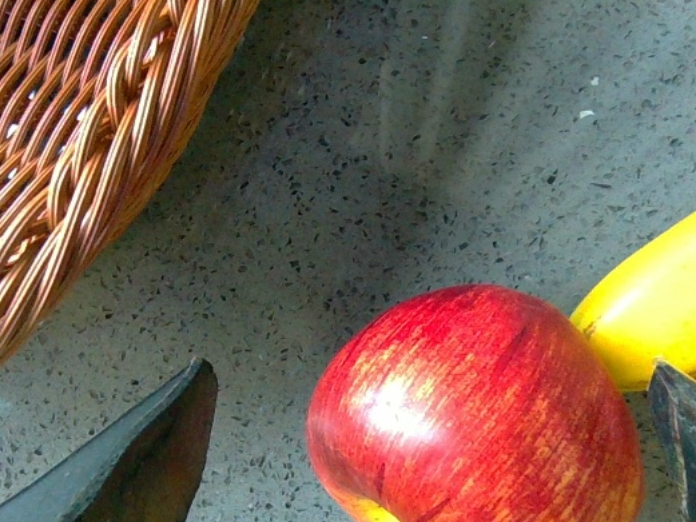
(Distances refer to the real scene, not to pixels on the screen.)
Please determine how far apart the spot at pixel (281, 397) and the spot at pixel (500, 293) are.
8.6 cm
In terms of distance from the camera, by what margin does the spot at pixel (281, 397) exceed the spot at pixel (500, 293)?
5.5 cm
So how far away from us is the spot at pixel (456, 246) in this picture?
17.1 cm
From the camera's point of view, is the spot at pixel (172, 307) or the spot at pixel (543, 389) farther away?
the spot at pixel (172, 307)
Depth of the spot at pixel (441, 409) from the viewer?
9.5 cm
